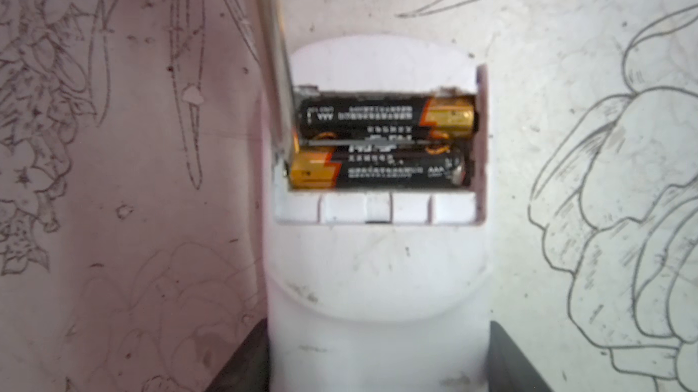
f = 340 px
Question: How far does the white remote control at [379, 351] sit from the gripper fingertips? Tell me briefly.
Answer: The gap is 1.9 cm.

